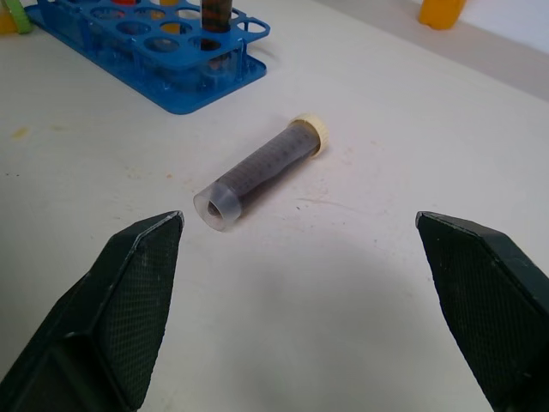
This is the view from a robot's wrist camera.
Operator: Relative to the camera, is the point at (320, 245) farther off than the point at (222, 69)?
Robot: no
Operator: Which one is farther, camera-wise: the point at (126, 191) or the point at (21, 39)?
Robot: point at (21, 39)
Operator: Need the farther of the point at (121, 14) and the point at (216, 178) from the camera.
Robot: point at (121, 14)
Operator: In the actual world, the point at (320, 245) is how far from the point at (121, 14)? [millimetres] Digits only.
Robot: 278
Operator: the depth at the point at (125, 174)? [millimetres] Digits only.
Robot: 233
